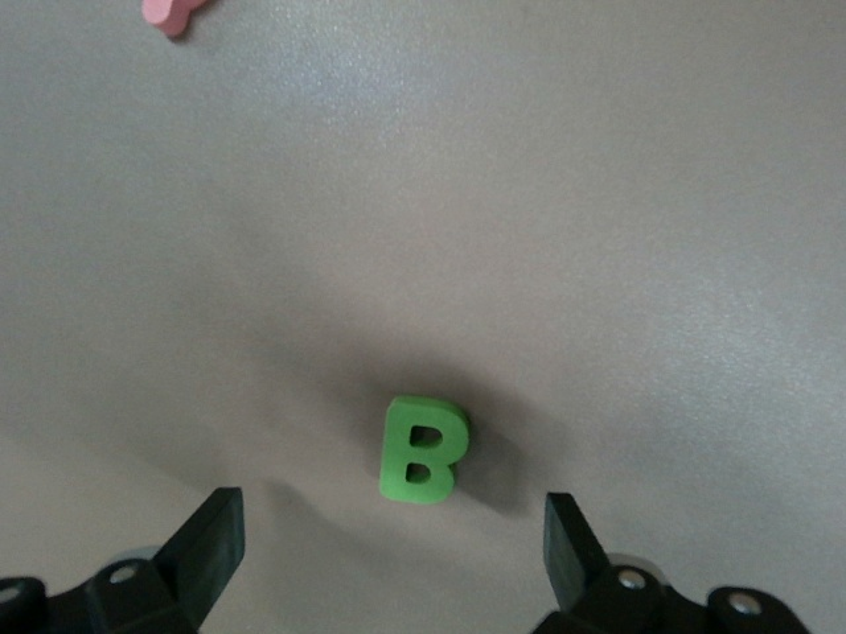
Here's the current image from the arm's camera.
hand lateral shift for the green letter (cm; count left as positive) ... -1.0
Cam view up-or-down from the gripper axis for the green letter ... up
